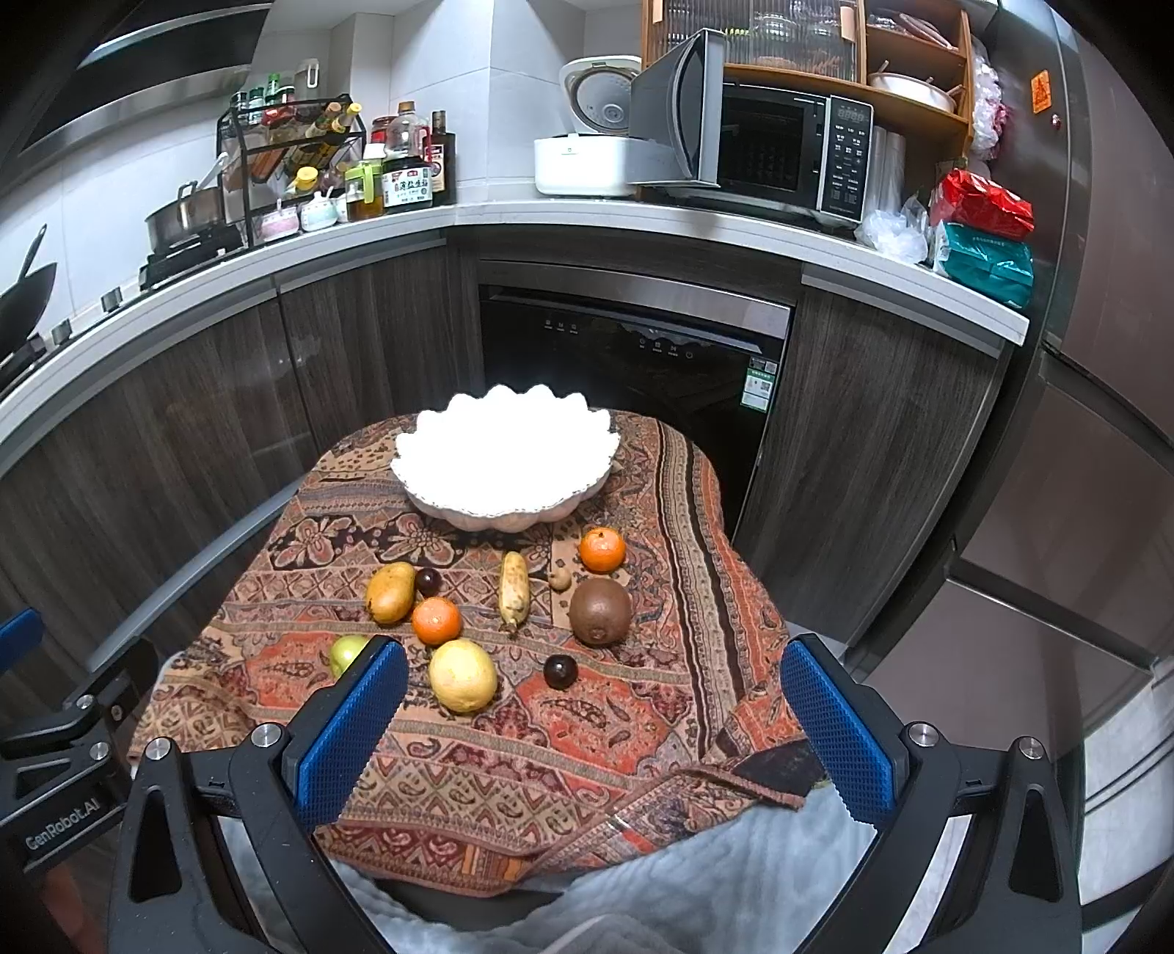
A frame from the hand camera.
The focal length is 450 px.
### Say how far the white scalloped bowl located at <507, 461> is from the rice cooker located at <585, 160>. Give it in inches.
27.7 inches

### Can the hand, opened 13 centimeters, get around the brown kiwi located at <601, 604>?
yes

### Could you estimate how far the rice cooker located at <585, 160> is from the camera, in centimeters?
76.6 centimeters

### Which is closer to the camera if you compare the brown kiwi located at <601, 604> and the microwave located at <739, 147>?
the brown kiwi

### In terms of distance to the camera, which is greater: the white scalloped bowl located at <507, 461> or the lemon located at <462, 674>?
the white scalloped bowl

